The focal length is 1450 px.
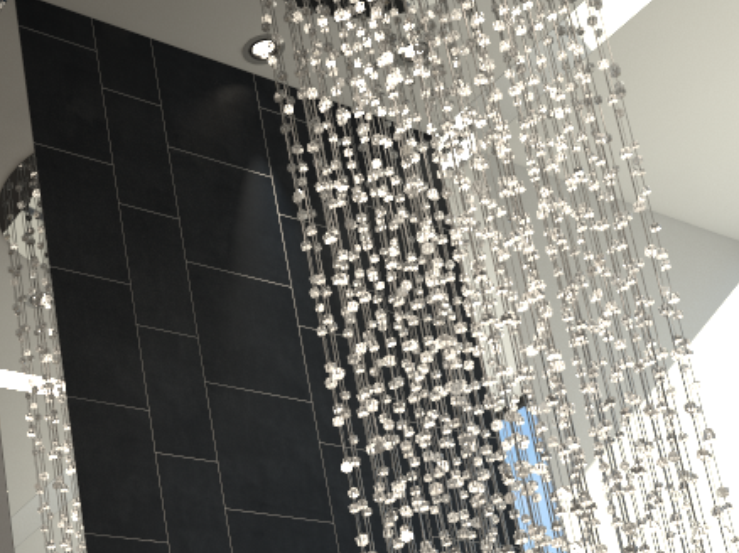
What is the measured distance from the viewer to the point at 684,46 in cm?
768

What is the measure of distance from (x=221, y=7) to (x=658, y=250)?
2.39 meters

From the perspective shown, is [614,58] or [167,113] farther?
[614,58]

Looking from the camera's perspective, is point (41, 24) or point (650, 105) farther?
point (650, 105)

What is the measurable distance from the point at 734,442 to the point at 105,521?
13.8ft

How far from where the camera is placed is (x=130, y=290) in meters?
5.97

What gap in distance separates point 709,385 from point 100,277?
12.8 ft

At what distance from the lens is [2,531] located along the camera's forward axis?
196 inches

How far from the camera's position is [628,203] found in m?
8.75

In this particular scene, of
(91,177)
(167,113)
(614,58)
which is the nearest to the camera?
(91,177)

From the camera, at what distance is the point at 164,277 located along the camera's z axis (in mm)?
6132

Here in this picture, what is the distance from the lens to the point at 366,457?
6365mm

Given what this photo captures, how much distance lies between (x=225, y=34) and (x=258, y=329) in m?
1.37

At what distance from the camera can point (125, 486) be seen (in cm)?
544

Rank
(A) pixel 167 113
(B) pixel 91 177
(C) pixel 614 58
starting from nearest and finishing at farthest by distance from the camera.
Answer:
(B) pixel 91 177
(A) pixel 167 113
(C) pixel 614 58

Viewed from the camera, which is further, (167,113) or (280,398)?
(167,113)

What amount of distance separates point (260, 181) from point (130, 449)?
1.69m

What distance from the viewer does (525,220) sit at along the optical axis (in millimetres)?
5269

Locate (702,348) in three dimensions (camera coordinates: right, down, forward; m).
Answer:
(1.84, 0.42, 8.54)

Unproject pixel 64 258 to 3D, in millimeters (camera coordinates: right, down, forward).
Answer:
(-1183, -76, 5834)

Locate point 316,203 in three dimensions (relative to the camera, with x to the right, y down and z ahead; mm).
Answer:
(-249, -313, 6997)

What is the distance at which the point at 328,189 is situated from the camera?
5.83m

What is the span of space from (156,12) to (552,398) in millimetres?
2918
